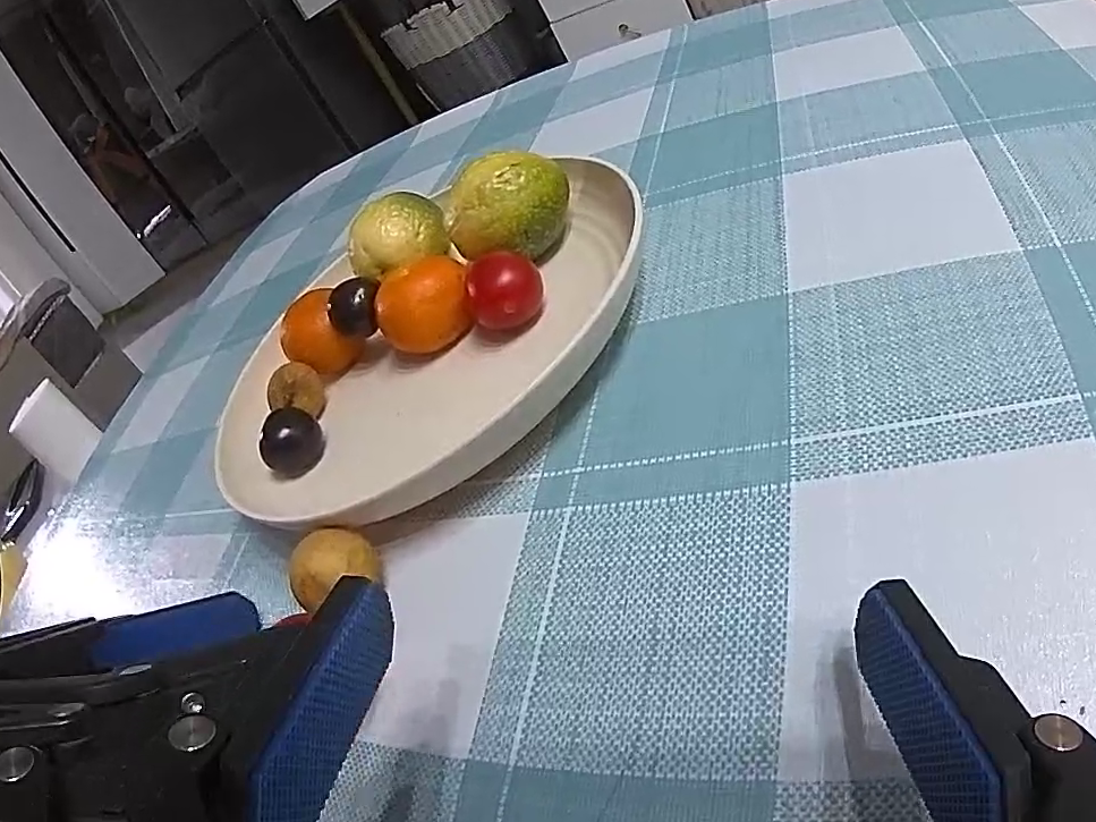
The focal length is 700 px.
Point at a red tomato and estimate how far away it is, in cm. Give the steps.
Location: (500, 285)
Edge pixels: (504, 252), (504, 330)
Size in pixels = 330 - 252 = 78 px
Physical size ~ 2.8 cm
Distance = focal length * physical size / size in pixels = 700 * 2.8 / 78 = 25.1 cm
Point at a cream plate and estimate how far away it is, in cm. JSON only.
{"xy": [411, 428], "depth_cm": 24.3}
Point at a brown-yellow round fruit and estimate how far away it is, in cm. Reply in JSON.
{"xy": [323, 556], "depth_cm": 18.1}
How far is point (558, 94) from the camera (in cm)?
45.1
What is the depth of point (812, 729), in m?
0.13
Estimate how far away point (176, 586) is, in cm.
24.9
